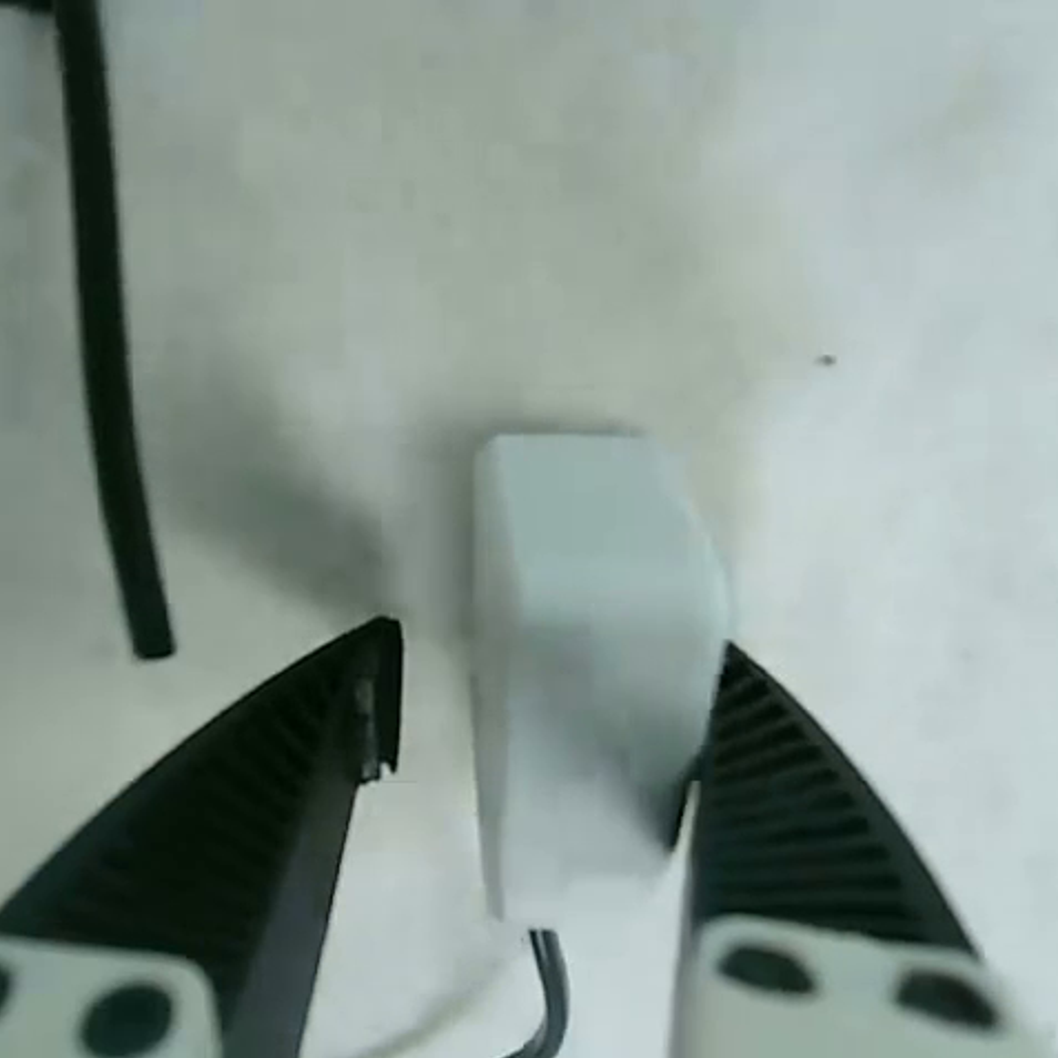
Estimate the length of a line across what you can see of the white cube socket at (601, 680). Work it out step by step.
Actual size ~ 5.6 cm
Opposite edges: (601, 435), (601, 908)
Size in the image = 908 - 435 = 473 px
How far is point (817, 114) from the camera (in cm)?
9.8
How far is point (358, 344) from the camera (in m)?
0.113
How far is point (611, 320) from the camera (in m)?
0.110
